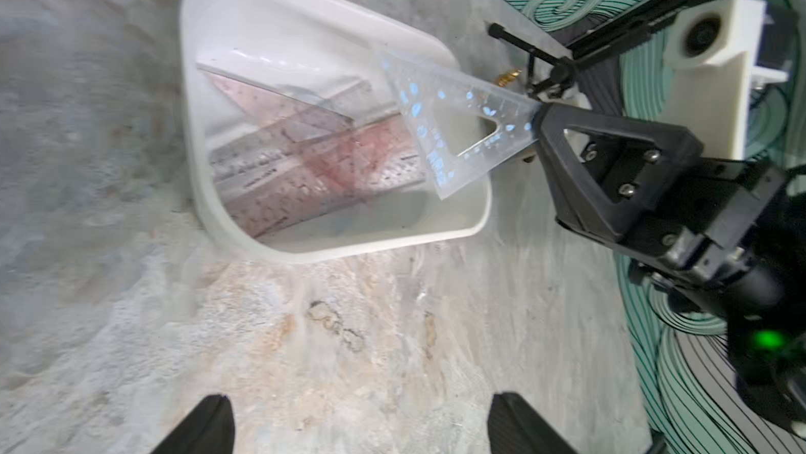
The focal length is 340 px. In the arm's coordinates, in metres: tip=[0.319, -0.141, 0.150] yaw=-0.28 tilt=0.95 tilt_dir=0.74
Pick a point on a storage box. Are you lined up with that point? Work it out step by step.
Storage box: at (196, 153)
Where the gripper would land if it went straight down: (220, 366)
Gap right in the image ≈ -0.040 m
Gap up in the image ≈ 0.093 m
Image right, in the arm's axes = (cos(yaw), sin(yaw)) = (cos(-0.28), sin(-0.28)) = (0.961, -0.276)
Image up, in the arm's axes = (-sin(yaw), cos(yaw)) = (0.276, 0.961)
Move = gap right × image right + gap up × image up = -0.040 × (0.961, -0.276) + 0.093 × (0.276, 0.961) = (-0.013, 0.100) m
Goal = tip + move = (0.319, -0.141) + (-0.013, 0.100) = (0.306, -0.041) m
Length of the move = √((-0.013)² + 0.100²) = 0.101 m
Lined up (within 0.02 m)? 0.101 ≥ 0.02, so no
